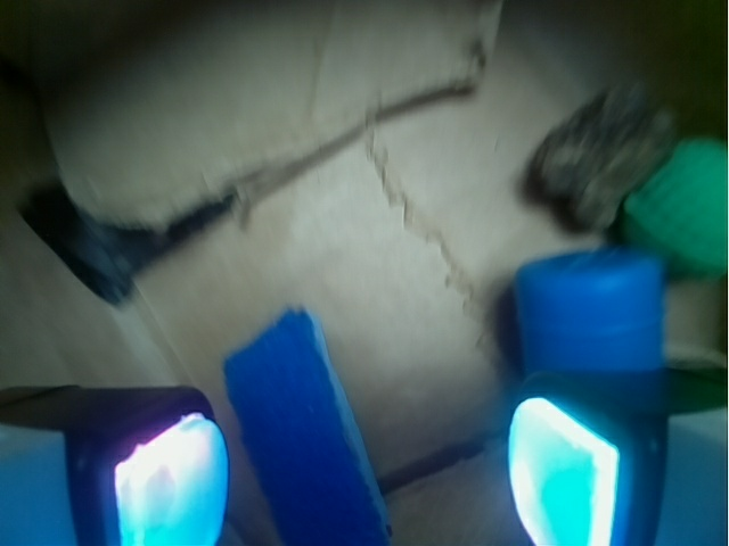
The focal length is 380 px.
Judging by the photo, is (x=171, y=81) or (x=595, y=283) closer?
(x=595, y=283)

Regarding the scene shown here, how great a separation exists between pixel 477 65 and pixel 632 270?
0.082 meters

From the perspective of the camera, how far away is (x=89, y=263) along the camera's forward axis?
0.390 feet

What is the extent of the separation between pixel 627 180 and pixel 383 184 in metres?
0.070

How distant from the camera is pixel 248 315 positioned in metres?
0.123

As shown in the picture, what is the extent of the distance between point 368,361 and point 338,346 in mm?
11

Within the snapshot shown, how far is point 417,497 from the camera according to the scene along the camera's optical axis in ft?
0.389

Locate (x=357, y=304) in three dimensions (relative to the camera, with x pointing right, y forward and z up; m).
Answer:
(0.003, 0.122, -0.008)

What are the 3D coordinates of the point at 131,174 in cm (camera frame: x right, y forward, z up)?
(-7.3, 12.4, 3.5)

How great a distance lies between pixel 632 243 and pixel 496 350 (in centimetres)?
5.2

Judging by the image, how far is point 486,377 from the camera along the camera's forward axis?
12.0 cm

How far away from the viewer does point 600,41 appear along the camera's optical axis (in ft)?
0.372

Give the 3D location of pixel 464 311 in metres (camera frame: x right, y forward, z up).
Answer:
(0.038, 0.121, -0.010)

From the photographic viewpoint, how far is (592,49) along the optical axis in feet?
0.377

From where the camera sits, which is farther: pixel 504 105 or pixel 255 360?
pixel 504 105

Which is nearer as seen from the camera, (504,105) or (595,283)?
(595,283)

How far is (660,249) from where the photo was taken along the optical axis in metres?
0.099

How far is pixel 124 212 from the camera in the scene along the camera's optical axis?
0.322ft

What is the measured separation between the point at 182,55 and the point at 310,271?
3.50 inches

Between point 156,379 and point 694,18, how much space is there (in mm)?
206

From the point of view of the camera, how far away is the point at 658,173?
96 mm
